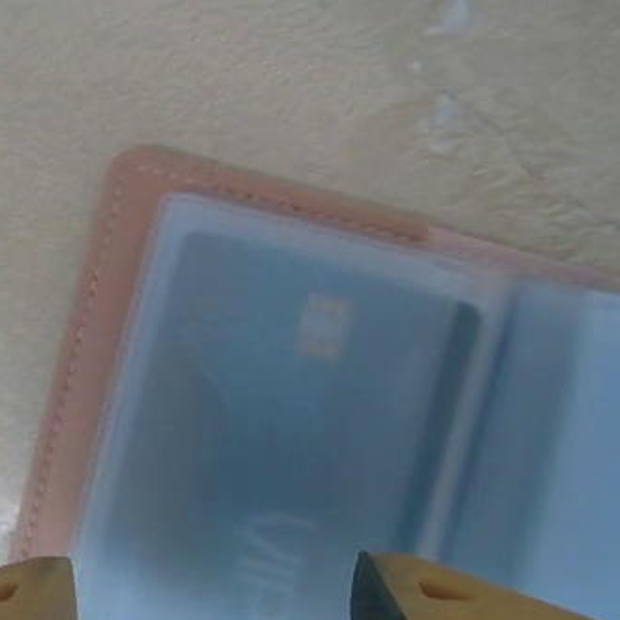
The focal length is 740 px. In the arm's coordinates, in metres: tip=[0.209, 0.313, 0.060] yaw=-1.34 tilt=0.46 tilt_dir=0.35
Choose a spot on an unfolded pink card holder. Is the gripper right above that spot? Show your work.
Unfolded pink card holder: at (89, 365)
Spot straight below the gripper: (233, 509)
Error right in the picture ≈ -0.028 m
Error up in the picture ≈ 0.025 m
Picture right, in the arm's axes = (cos(yaw), sin(yaw)) = (cos(-1.34), sin(-1.34)) = (0.229, -0.973)
Picture up, in the arm's axes = (-sin(yaw), cos(yaw)) = (0.973, 0.229)
Move = error right × picture right + error up × picture up = -0.028 × (0.229, -0.973) + 0.025 × (0.973, 0.229) = (0.018, 0.033) m
Goal = tip + move = (0.209, 0.313) + (0.018, 0.033) = (0.227, 0.346) m
Distance to move = √(0.018² + 0.033²) = 0.038 m
Lined up (within 0.02 m)? 0.038 ≥ 0.02, so no
